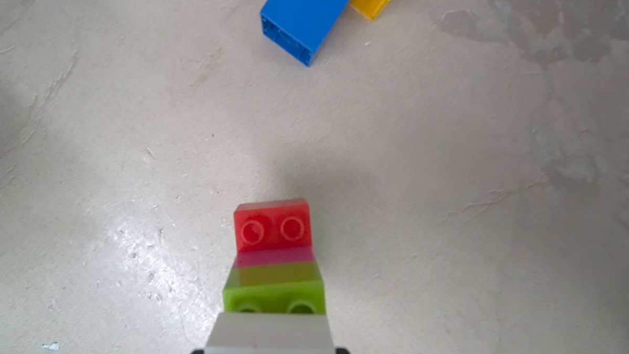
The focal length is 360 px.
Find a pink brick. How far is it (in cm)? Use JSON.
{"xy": [278, 256], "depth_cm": 15.2}
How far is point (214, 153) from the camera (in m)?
0.204
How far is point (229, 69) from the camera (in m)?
0.200
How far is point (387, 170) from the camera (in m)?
0.202
